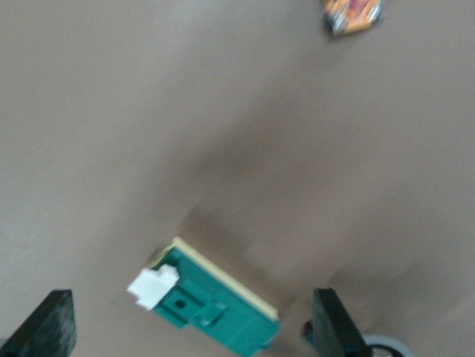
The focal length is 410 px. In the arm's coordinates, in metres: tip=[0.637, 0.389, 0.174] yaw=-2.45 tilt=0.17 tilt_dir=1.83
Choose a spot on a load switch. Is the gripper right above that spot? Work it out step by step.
Load switch: pixel (207, 300)
Where the gripper would land: (220, 166)
Offset right in the picture ≈ -0.009 m
Offset up in the picture ≈ -0.098 m
Picture right, in the arm's axes = (cos(yaw), sin(yaw)) = (cos(-2.45), sin(-2.45)) = (-0.770, -0.638)
Picture up, in the arm's axes = (-sin(yaw), cos(yaw)) = (0.638, -0.770)
Move = offset right · picture right + offset up · picture up = -0.009 · (-0.770, -0.638) + (-0.098) · (0.638, -0.770) = (-0.056, 0.081) m
New position = tip + move = (0.637, 0.389) + (-0.056, 0.081) = (0.581, 0.470) m
Distance to move = √((-0.056)² + 0.081²) = 0.098 m
Lined up (within 0.02 m)? 0.098 ≥ 0.02, so no
